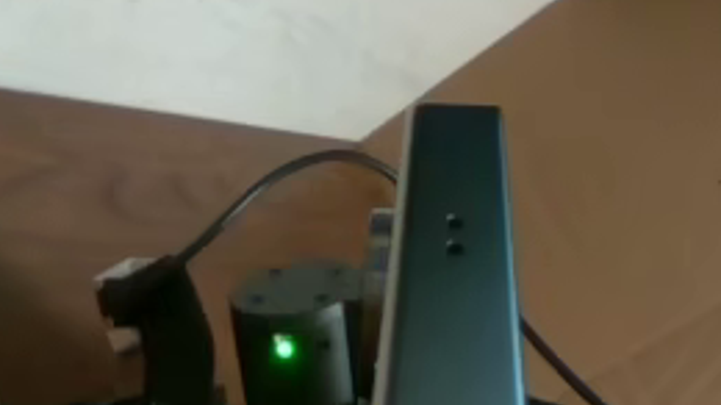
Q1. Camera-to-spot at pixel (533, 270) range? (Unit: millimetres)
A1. 1076

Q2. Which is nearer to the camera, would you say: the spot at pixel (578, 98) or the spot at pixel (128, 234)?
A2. spot at pixel (128, 234)

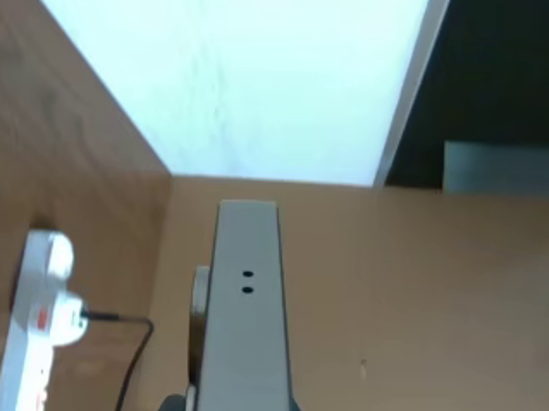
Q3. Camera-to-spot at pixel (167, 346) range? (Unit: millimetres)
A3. 922

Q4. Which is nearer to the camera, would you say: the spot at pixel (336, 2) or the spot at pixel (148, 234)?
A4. spot at pixel (336, 2)

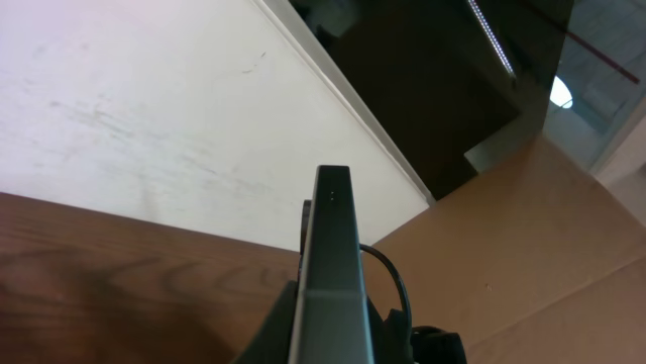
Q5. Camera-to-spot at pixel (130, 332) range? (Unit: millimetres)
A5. 395

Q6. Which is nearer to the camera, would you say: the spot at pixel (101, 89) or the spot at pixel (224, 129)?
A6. spot at pixel (101, 89)

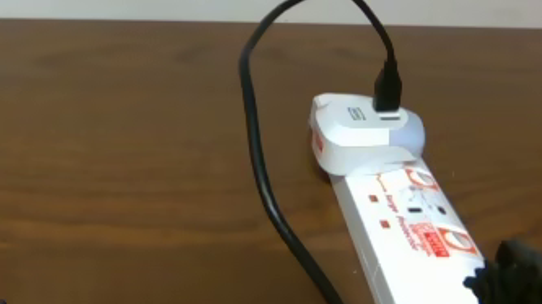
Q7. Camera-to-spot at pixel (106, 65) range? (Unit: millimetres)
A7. 486

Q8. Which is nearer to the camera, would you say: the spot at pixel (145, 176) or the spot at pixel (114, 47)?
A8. spot at pixel (145, 176)

